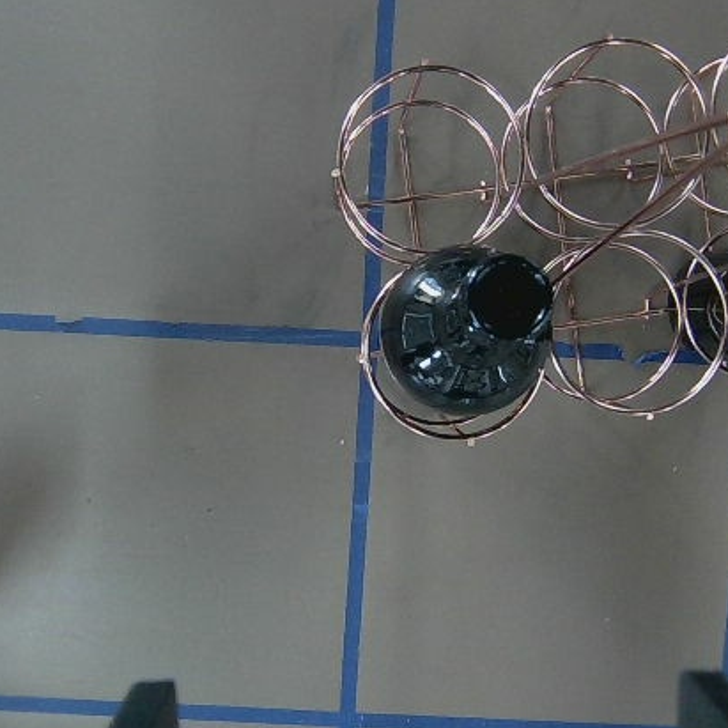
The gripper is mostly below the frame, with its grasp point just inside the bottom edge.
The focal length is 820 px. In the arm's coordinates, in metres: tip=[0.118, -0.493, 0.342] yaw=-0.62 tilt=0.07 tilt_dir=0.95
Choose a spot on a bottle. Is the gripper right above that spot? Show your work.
Bottle: at (466, 319)
Spot straight below the gripper: (384, 472)
Offset right in the picture ≈ 0.021 m
Offset up in the picture ≈ 0.078 m
Picture right, in the arm's axes = (cos(yaw), sin(yaw)) = (cos(-0.62), sin(-0.62)) = (0.814, -0.581)
Picture up, in the arm's axes = (-sin(yaw), cos(yaw)) = (0.581, 0.814)
Move = offset right × picture right + offset up × picture up = 0.021 × (0.814, -0.581) + 0.078 × (0.581, 0.814) = (0.062, 0.051) m
Target = tip + move = (0.118, -0.493) + (0.062, 0.051) = (0.180, -0.442) m
Length of the move = √(0.062² + 0.051²) = 0.080 m
Lined up (within 0.02 m)? 0.080 ≥ 0.02, so no
